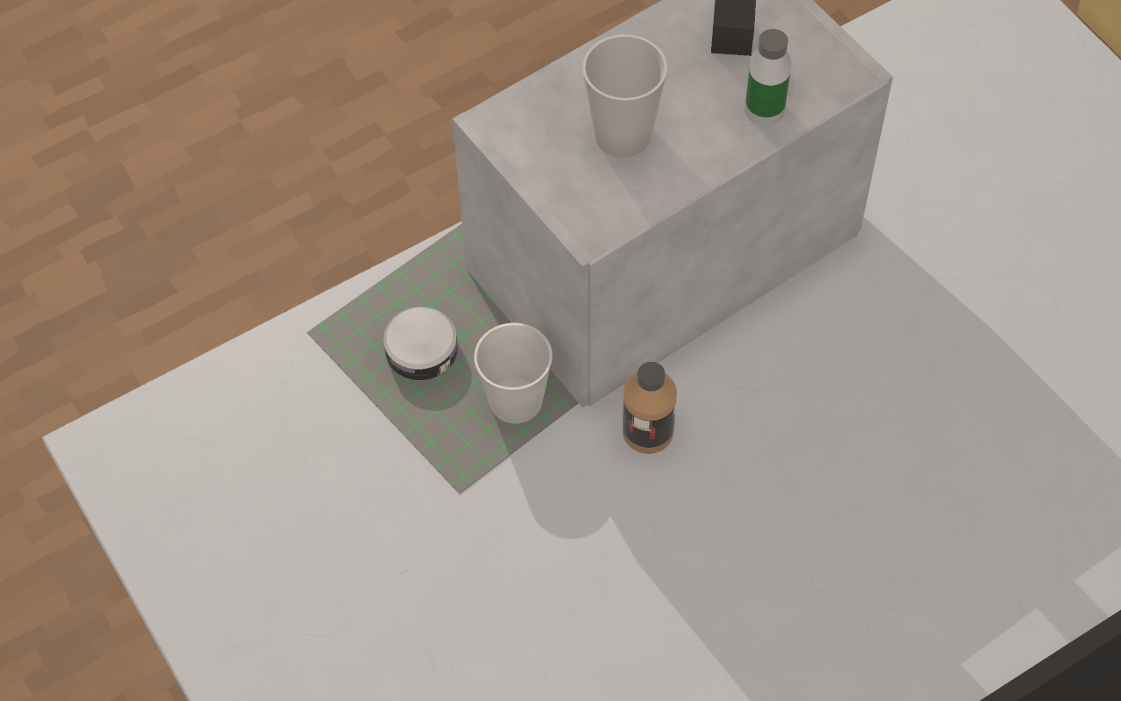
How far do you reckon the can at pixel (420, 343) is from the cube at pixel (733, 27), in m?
0.51
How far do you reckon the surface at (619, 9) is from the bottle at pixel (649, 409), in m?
1.76
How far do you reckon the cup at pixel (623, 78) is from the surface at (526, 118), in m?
0.12
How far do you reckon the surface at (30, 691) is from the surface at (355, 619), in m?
1.12
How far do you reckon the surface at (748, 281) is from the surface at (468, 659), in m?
0.55
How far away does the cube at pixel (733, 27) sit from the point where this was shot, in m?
2.10
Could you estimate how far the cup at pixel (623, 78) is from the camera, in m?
2.05
